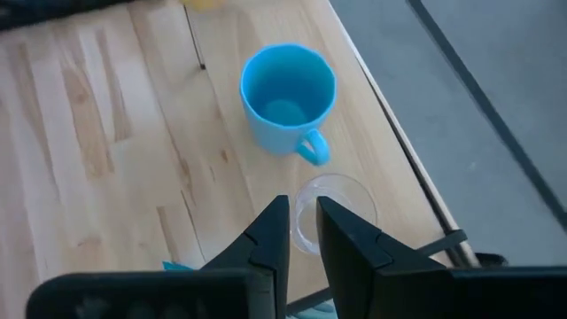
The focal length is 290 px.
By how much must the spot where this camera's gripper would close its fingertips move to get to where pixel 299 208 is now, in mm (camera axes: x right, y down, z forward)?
(9, 37, 213)

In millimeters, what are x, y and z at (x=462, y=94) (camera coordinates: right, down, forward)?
(915, -328, 1446)

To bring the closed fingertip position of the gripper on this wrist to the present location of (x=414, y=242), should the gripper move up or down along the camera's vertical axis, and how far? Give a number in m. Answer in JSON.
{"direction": "down", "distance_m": 0.076}

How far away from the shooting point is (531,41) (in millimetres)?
1591

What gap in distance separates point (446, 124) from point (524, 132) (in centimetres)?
39.6

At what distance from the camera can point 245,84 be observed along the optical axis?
0.901 ft

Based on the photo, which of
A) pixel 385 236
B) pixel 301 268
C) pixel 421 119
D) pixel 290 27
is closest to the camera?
pixel 385 236

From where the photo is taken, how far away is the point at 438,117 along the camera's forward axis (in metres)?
1.393

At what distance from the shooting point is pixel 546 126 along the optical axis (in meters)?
1.423

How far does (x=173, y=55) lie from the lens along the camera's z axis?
0.540 m

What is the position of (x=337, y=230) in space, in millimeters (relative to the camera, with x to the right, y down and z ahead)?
(16, 20, 81)

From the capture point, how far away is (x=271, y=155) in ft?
1.122

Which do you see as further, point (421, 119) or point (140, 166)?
point (421, 119)

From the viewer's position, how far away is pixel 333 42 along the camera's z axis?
40.2 centimetres

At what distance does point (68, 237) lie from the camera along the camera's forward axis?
0.430m

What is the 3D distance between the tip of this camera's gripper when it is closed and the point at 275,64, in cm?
21.6

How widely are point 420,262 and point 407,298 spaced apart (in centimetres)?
1.6

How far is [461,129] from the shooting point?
137.9 centimetres

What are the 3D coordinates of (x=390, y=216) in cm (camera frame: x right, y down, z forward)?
(12.5, 6.6, 33.1)

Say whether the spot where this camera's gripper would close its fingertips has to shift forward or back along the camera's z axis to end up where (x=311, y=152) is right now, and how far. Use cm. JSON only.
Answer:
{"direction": "forward", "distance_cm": 19.0}

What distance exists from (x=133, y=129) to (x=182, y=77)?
129 millimetres

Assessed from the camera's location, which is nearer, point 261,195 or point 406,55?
point 261,195

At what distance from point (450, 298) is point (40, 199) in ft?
1.865

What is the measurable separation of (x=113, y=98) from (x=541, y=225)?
168.4cm

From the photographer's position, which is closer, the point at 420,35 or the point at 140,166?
the point at 140,166

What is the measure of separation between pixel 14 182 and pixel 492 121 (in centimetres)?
176.0

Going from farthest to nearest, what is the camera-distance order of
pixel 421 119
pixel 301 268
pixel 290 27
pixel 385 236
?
1. pixel 421 119
2. pixel 290 27
3. pixel 301 268
4. pixel 385 236
